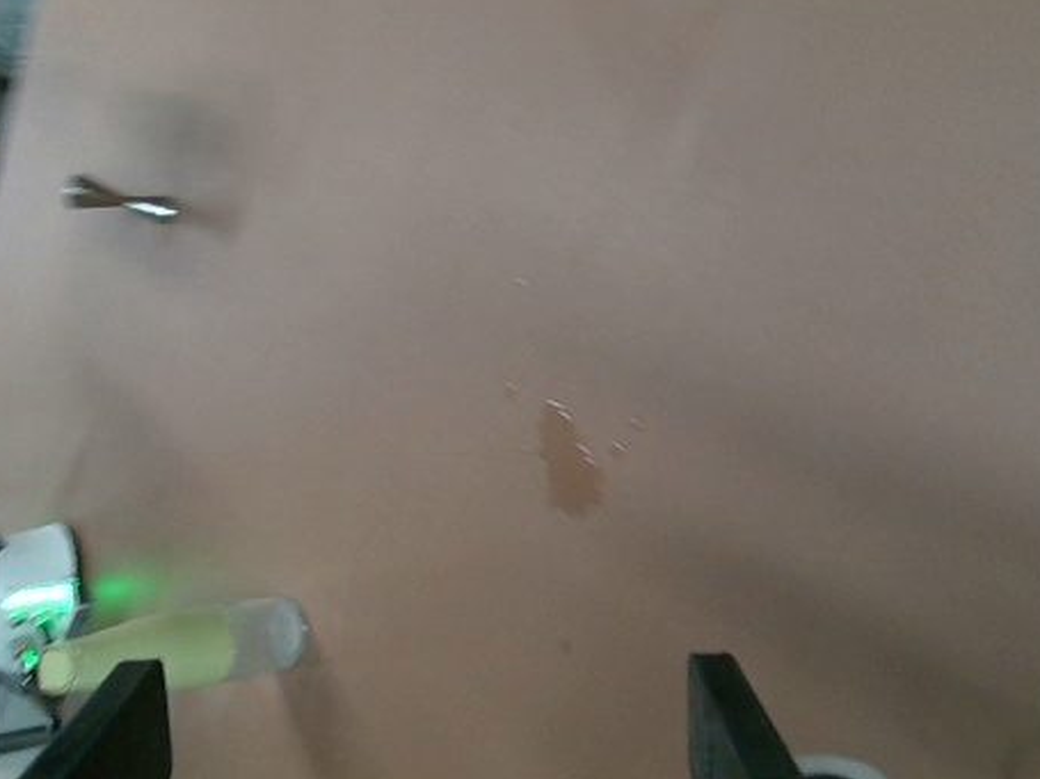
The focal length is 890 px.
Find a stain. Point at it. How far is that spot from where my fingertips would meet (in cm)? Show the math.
Where the fingertips would meet: pixel (431, 668), depth ≈ 16.4 cm
Stain: pixel (572, 478), depth ≈ 68.4 cm
Forward = object depth - fingertip depth = 68.4 - 16.4 = 52.0 cm
Right of the fingertips ≈ 7.5 cm
Down from the fingertips ≈ 4.2 cm
Total distance = √(forward² + right² + down²) = √(52.0² + 7.5² + 4.2²) = 52.7 cm
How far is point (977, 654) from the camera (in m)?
0.487
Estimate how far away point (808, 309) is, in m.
0.572
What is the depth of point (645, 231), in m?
0.662
